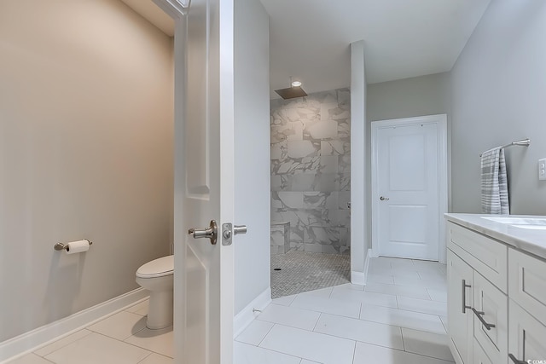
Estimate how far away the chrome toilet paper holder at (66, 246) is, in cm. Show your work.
Edge pixels: (53, 248), (92, 243)
Physical size ≈ 27.9 cm
Apparent size = √((92 - 53)² + (248 - 243)²) = 39 px
Focal length ≈ 240 px
Depth = focal length × physical size / apparent size = 240 × 27.9 / 39 = 171.7 cm
